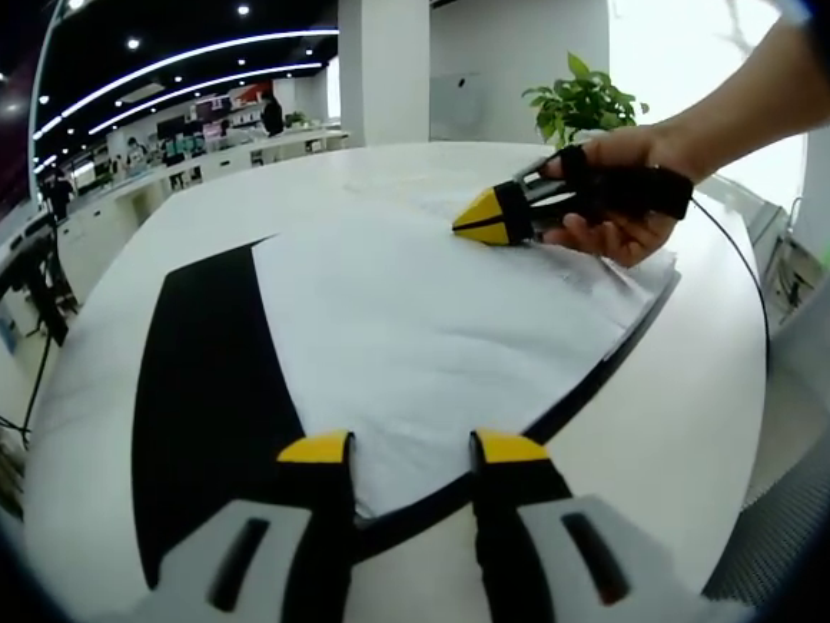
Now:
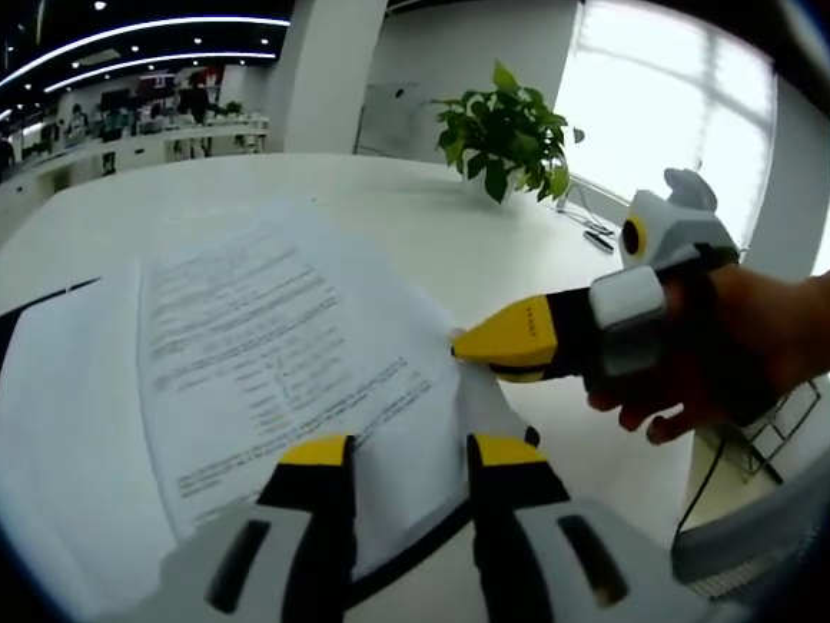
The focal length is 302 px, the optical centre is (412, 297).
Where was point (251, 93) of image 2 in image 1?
[305, 103]
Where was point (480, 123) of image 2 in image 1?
[573, 106]
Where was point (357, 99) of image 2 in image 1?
[423, 93]
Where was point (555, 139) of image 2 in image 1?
[627, 112]
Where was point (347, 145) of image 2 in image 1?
[423, 134]
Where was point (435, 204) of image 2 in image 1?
hidden
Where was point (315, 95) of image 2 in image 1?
[384, 93]
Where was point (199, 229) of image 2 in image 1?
[410, 189]
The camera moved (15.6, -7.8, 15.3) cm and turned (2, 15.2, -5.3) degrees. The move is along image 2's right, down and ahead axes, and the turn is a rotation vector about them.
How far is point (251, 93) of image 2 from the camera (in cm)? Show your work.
In image 1: (305, 103)
Lens distortion: too large to triangulate
Depth by eye ~ 481.5 cm
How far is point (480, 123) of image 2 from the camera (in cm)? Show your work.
In image 1: (573, 106)
Lens distortion: too large to triangulate
Depth by eye ~ 62.8 cm
